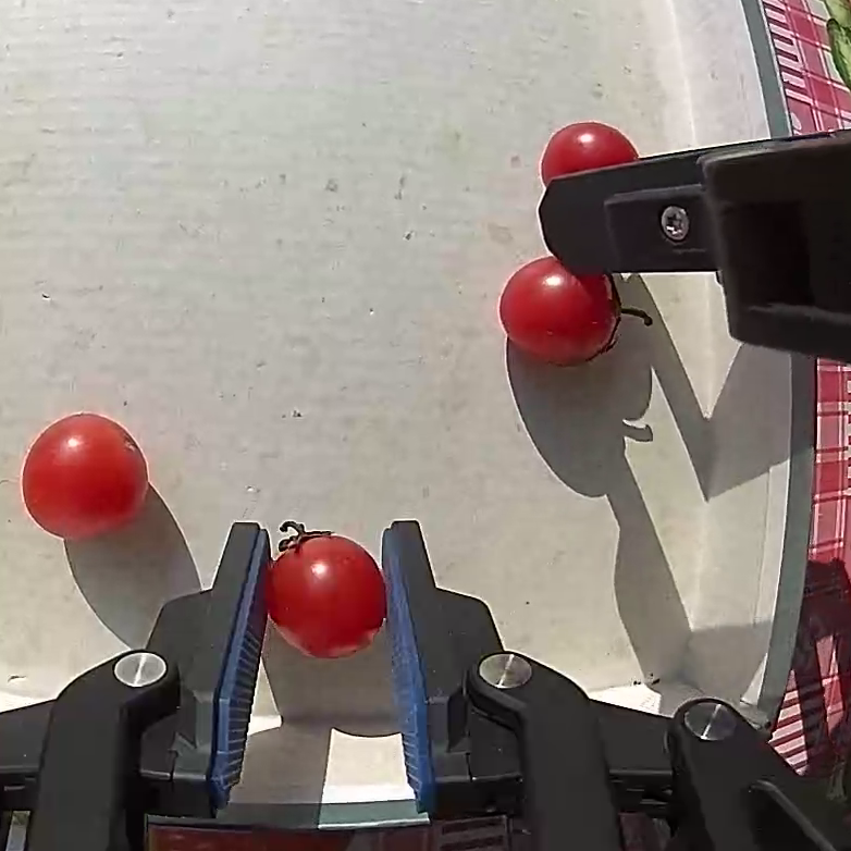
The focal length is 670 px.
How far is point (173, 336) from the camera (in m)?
0.13
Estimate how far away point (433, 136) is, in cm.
13.9
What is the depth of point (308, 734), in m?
0.12
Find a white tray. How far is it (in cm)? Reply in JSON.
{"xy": [216, 15], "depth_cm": 13.5}
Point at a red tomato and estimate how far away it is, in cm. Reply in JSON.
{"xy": [584, 144], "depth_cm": 12.1}
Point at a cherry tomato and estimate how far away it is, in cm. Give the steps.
Position in the image: (83, 478)
Endpoints: (63, 418), (101, 533)
Apparent size = sqrt((101 - 63)^2 + (533 - 418)^2) = 121 px
Real size: about 2.1 cm
Distance = focal length * real size / apparent size = 670 * 2.1 / 121 = 11.6 cm
